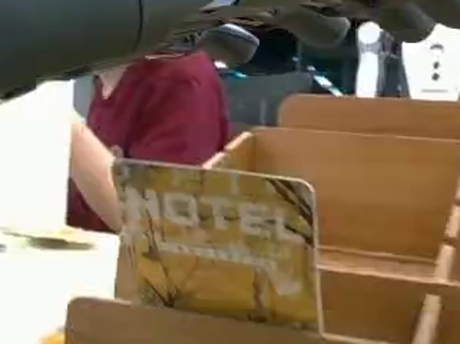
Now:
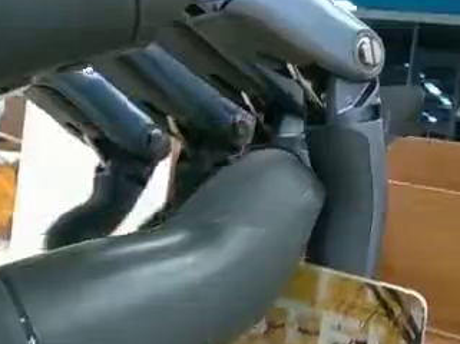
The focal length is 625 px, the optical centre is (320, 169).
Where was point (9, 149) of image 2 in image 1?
out of view
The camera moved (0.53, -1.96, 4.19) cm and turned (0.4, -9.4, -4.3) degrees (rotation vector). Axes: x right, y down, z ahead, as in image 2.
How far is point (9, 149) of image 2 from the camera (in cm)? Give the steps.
Match in image 1: out of view, so can't triangulate
Depth by eye ≈ 62.3 cm
